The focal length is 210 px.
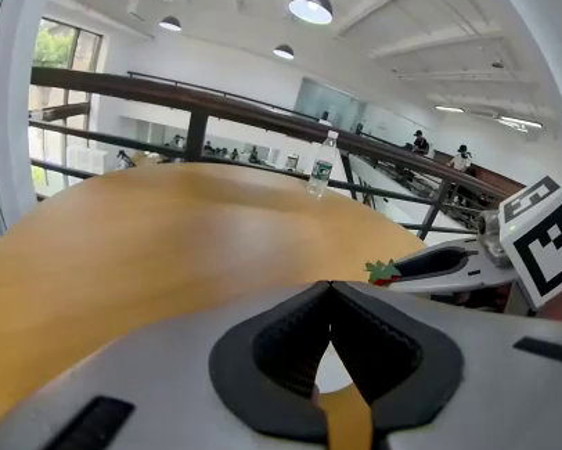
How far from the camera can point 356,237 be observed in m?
0.536

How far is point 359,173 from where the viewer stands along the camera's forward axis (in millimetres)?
5360

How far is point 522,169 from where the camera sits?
3.187m

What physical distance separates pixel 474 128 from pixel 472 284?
7.609 metres

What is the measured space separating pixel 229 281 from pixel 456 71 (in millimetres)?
6470

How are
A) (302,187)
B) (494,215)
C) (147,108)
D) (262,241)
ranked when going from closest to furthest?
1. (494,215)
2. (262,241)
3. (302,187)
4. (147,108)

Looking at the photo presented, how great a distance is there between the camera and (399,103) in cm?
529.7

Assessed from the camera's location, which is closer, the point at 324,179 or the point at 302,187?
the point at 324,179

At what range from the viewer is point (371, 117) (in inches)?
222.08

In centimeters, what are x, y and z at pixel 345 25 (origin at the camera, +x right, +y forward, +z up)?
(136.7, 350.5, 489.1)

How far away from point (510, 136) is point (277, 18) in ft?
24.782

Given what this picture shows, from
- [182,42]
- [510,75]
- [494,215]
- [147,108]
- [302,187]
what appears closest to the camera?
[494,215]

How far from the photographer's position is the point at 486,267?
125mm

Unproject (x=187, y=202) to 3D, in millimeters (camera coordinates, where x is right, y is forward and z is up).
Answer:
(-220, 488, 46)

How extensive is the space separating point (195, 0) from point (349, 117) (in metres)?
5.649

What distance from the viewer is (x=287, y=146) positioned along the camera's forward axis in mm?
5171

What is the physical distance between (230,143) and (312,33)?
3.880 meters

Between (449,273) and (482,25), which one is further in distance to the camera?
(482,25)

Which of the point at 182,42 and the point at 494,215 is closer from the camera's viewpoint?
the point at 494,215

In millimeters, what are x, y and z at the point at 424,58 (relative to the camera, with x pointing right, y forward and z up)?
(3569, 3423, 4216)

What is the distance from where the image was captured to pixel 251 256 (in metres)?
0.394

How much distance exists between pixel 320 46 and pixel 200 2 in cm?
360.9

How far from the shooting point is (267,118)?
709 mm
